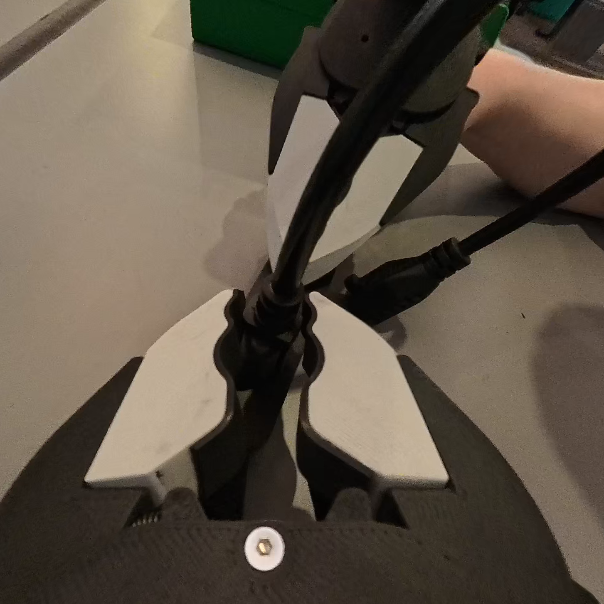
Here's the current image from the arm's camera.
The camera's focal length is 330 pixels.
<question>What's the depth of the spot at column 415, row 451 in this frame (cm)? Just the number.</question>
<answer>6.9</answer>
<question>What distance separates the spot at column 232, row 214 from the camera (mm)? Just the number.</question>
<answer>232</answer>
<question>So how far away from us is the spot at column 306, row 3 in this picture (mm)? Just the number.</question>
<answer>310</answer>
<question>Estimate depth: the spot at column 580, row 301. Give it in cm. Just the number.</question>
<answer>29.5</answer>
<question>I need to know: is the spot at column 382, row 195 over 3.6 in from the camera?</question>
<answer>yes</answer>
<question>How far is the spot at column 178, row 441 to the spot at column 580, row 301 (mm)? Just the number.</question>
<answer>341</answer>
